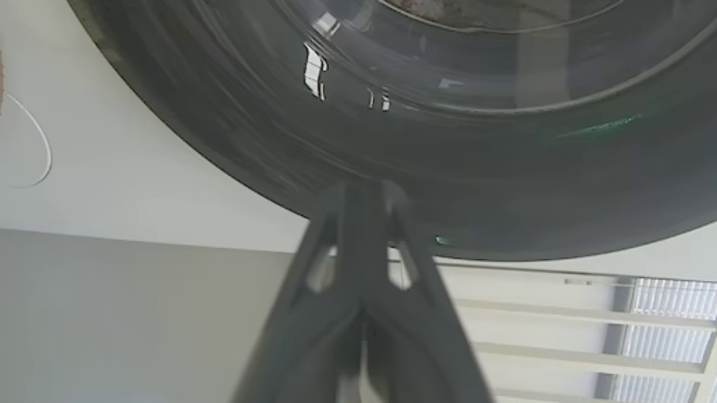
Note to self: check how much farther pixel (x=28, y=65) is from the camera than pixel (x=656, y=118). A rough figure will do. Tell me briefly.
Around 0.06 metres deeper.
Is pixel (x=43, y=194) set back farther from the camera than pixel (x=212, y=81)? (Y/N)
Y
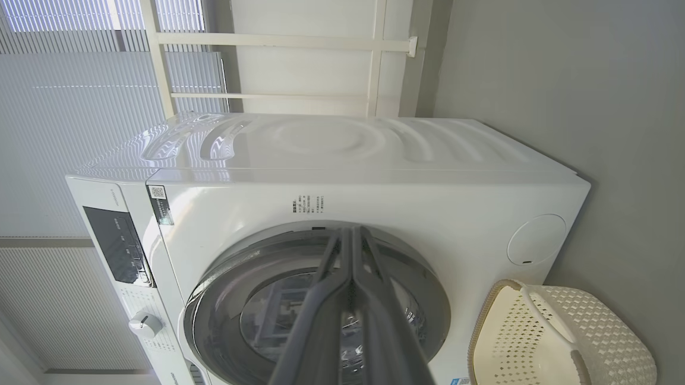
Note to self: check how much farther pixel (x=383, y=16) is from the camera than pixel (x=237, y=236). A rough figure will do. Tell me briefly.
Around 0.48 metres deeper.
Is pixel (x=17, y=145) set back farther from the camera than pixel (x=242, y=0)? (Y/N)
Y
